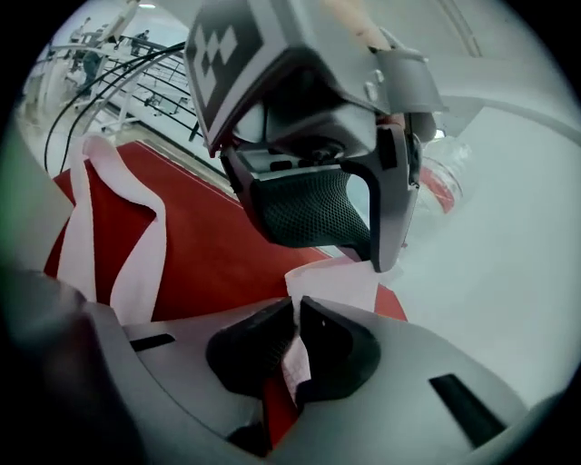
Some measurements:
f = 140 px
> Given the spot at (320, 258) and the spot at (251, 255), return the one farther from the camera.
spot at (320, 258)
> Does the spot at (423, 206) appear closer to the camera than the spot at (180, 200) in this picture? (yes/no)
No.
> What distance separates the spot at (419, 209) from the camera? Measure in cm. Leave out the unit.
32.4
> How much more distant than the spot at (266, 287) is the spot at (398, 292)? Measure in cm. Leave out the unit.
32.0
